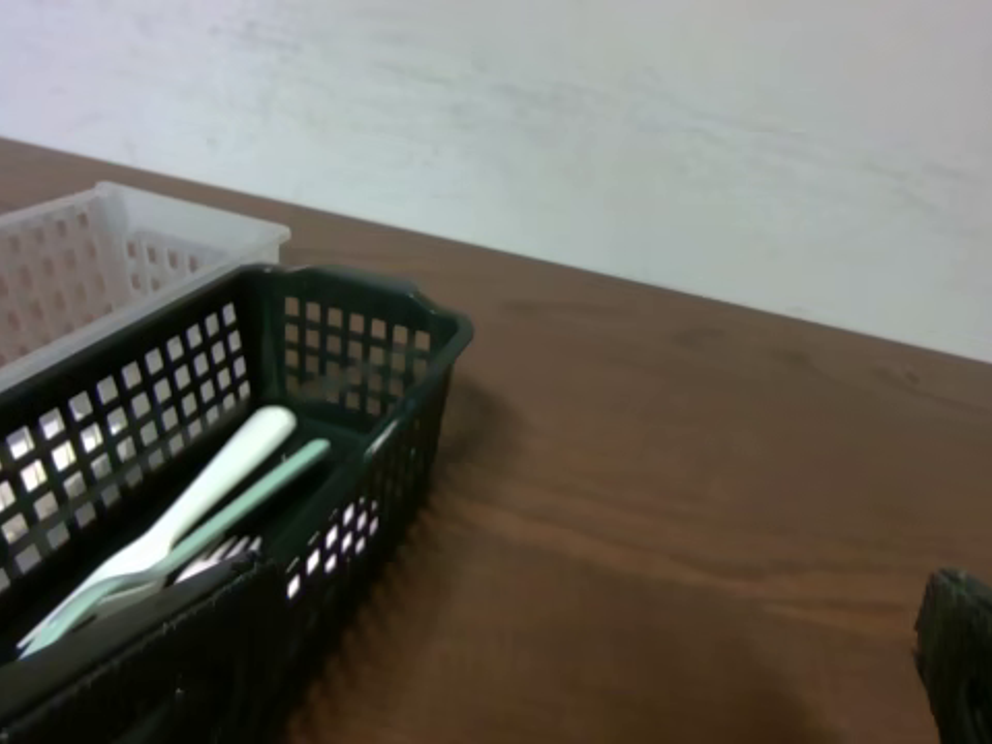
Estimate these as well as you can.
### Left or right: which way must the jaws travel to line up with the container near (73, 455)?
For the container near (73, 455), it's left.

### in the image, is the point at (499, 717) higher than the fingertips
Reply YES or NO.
NO.

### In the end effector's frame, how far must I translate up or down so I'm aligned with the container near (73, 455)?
You'd move 6.5 centimetres down.

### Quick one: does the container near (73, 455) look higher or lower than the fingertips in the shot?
In the shot, the container near (73, 455) appears higher than the fingertips.

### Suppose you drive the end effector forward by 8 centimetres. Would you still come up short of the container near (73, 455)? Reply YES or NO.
YES

